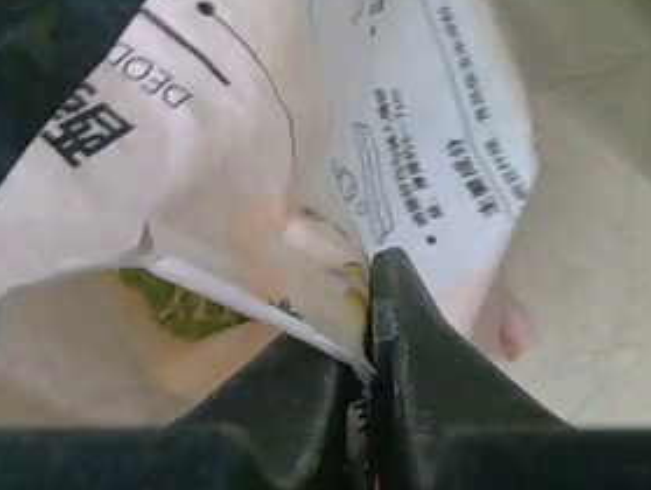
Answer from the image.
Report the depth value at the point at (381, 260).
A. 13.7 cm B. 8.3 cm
A
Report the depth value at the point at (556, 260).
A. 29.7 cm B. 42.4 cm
A
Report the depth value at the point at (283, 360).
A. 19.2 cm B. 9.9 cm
B
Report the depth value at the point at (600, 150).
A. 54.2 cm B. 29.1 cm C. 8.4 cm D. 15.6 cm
B
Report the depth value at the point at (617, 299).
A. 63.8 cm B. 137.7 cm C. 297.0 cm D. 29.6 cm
D
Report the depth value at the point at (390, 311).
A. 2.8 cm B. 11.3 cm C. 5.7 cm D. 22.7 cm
B
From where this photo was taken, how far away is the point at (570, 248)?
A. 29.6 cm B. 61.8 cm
A
